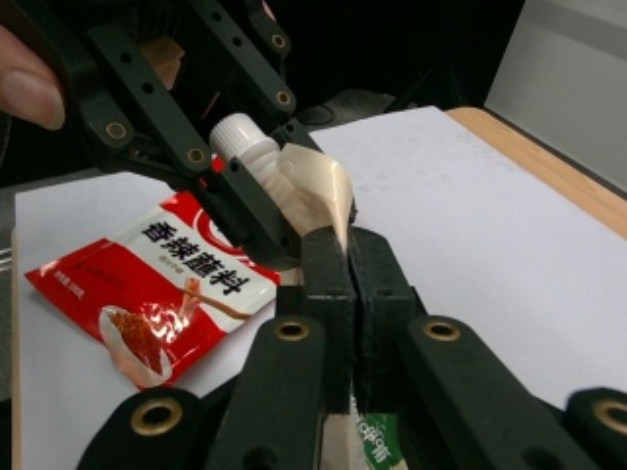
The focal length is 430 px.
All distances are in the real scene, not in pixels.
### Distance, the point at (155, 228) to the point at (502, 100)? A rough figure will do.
161 centimetres

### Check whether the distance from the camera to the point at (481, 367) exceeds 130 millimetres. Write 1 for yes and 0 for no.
0

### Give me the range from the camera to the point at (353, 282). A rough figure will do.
9 centimetres

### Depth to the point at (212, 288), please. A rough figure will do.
32 centimetres

